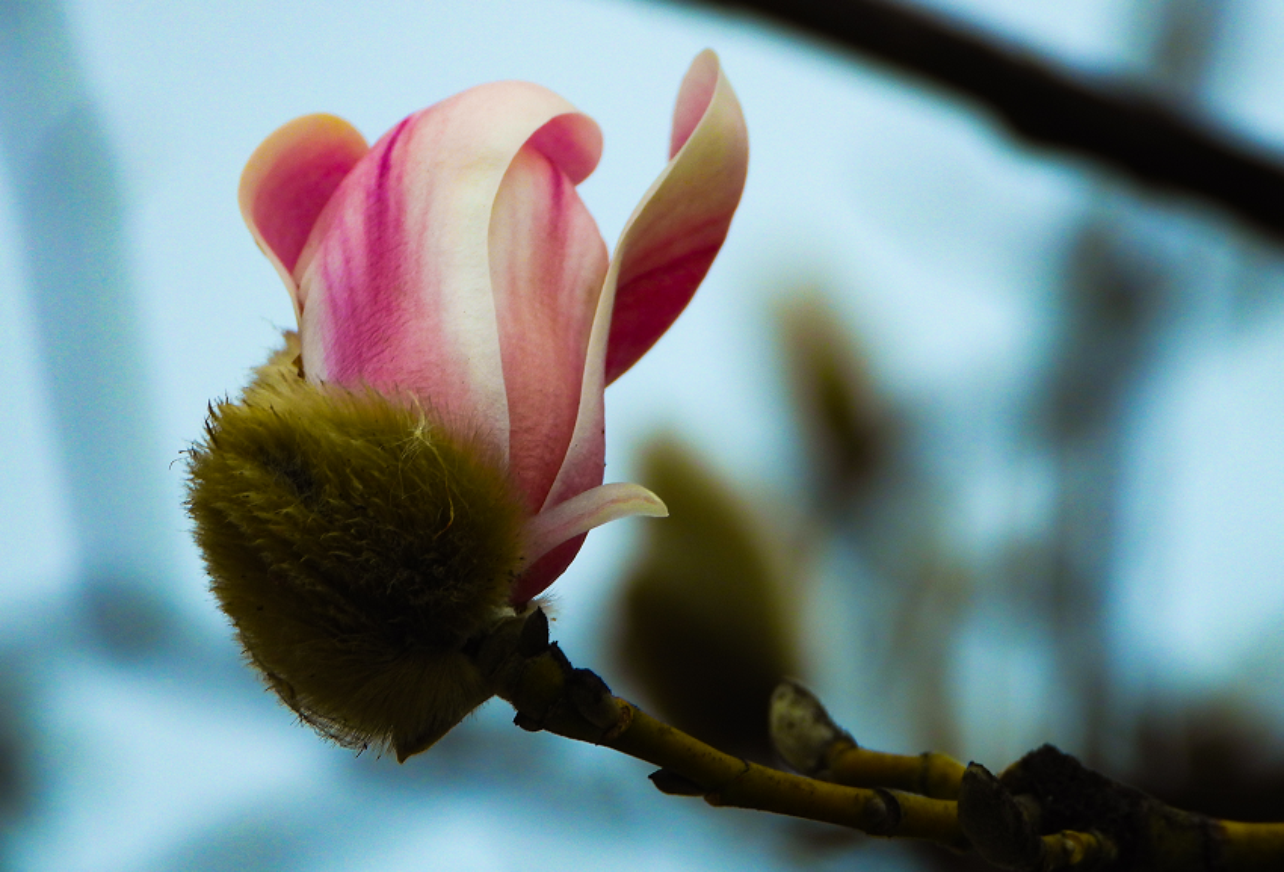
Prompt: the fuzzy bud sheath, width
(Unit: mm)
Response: 23 mm

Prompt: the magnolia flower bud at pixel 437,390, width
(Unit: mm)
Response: 40 mm

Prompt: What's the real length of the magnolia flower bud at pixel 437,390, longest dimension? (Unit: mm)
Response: 61 mm

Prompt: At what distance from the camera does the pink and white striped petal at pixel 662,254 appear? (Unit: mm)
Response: 150 mm

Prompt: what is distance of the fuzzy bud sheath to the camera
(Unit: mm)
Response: 135 mm

